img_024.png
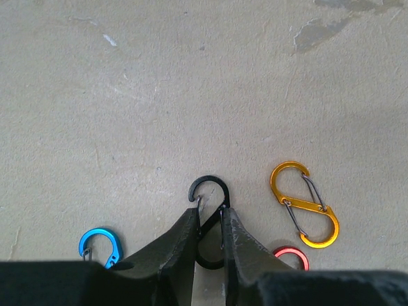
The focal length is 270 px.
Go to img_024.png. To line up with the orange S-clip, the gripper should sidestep right.
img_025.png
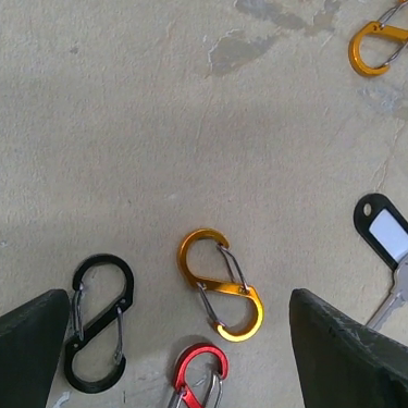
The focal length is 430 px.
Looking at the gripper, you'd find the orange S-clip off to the right in this shot.
